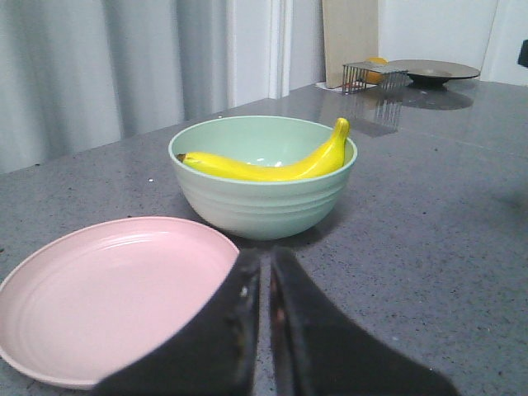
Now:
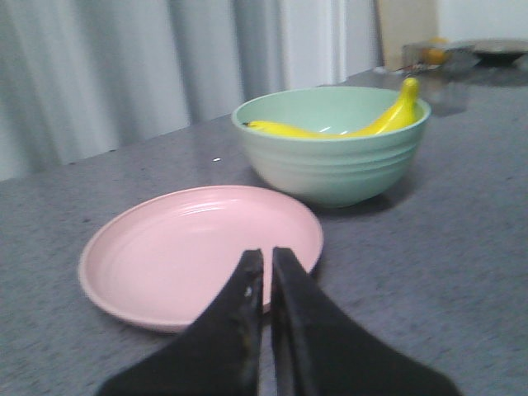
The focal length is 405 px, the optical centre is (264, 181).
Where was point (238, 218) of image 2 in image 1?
[166, 252]
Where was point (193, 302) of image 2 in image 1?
[111, 351]
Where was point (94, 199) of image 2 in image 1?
[14, 223]
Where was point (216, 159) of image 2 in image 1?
[150, 180]
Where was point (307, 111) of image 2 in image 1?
[242, 139]
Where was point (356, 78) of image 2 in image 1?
[298, 92]
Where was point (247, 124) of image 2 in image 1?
[183, 156]
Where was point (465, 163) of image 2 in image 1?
[388, 195]
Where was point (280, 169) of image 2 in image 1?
[209, 207]
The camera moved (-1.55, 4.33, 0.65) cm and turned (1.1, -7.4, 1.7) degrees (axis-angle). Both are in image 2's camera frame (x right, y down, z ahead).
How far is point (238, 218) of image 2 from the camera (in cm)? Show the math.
In image 1: (166, 252)
Lens distortion: small
Without the rotation = (166, 252) rotated by (-1.1, 7.4, -1.7) degrees = (222, 260)
Parallax in y = 260 − 218 = 42 px
Pixels from centre = 260 − 181 = 79 px
Depth = (focal length × move down − pixels from centre × move ahead) ÷ parallax = (405 × 4.33 − 79 × 0.65) ÷ 42 = (1753.65 − 51.35) ÷ 42 = 1702.3 ÷ 42 = 40.5 cm
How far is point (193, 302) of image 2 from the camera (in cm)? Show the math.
In image 1: (111, 351)
Lens distortion: small
Without the rotation = (111, 351) rotated by (-1.1, 7.4, -1.7) degrees = (172, 357)
Parallax in y = 357 − 302 = 55 px
Pixels from centre = 357 − 181 = 176 px
Depth = (focal length × move down − pixels from centre × move ahead) ÷ parallax = (405 × 4.33 − 176 × 0.65) ÷ 55 = (1753.65 − 114.4) ÷ 55 = 1639.25 ÷ 55 = 29.8 cm
